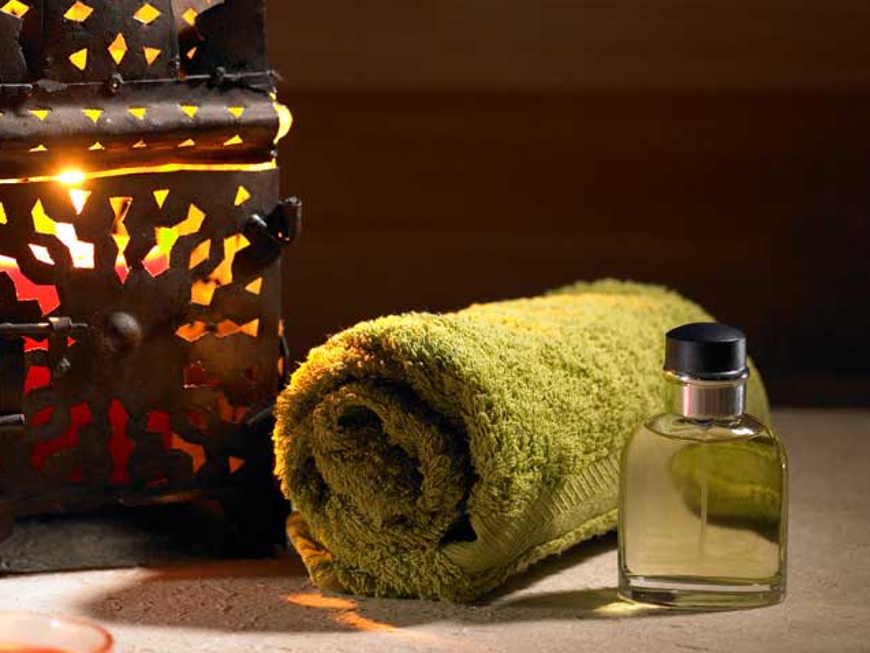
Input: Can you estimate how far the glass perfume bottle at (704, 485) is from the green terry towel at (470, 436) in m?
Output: 0.10 metres
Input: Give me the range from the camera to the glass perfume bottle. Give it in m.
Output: 1.52 metres
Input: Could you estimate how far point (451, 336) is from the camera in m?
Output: 1.53 metres
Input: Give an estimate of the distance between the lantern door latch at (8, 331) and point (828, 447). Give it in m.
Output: 0.45 metres
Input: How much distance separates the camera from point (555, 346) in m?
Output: 1.57 metres
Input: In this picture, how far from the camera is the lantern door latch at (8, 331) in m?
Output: 1.55 metres
